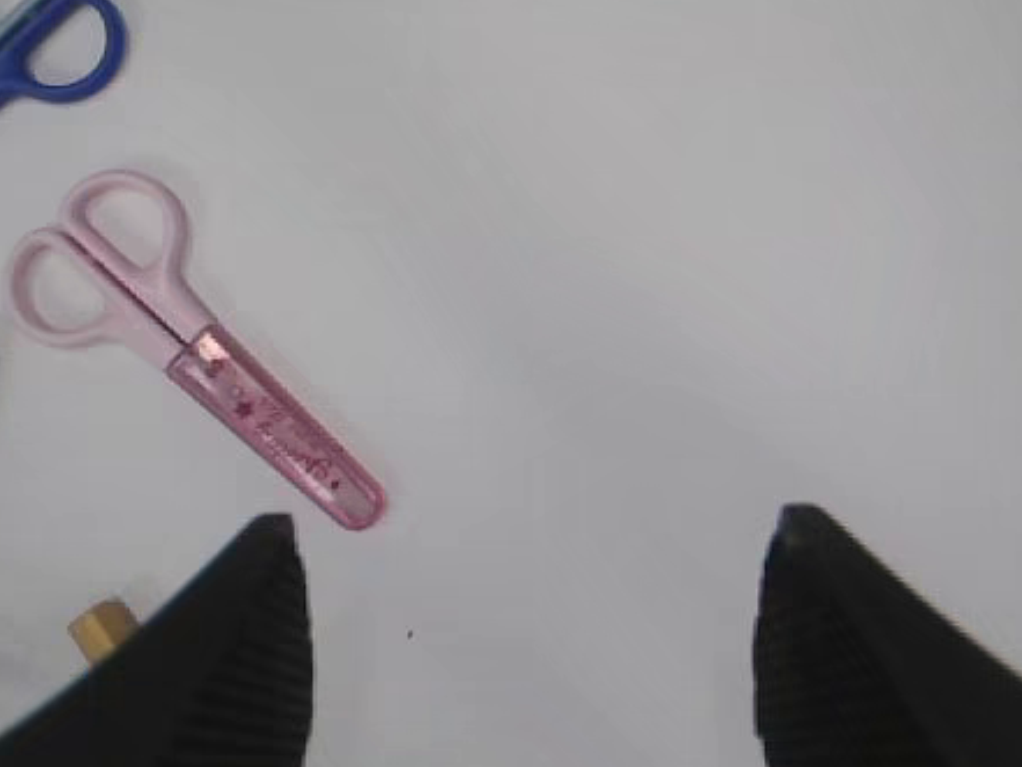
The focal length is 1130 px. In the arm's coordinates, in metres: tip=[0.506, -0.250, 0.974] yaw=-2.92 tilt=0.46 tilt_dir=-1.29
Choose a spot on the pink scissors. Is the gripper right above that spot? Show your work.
Pink scissors: at (198, 348)
Spot straight below the gripper: (537, 416)
Offset right in the picture ≈ -0.092 m
Offset up in the picture ≈ 0.020 m
Picture right, in the arm's axes = (cos(yaw), sin(yaw)) = (cos(-2.92), sin(-2.92)) = (-0.976, -0.220)
Picture up, in the arm's axes = (-sin(yaw), cos(yaw)) = (0.220, -0.976)
Move = offset right * picture right + offset up * picture up = -0.092 * (-0.976, -0.220) + 0.020 * (0.220, -0.976) = (0.094, 0.001) m
Goal = tip + move = (0.506, -0.250) + (0.094, 0.001) = (0.600, -0.249) m
Length of the move = sqrt(0.094^2 + 0.001^2) = 0.094 m
Lined up (within 0.02 m)? 0.094 >= 0.02, so no
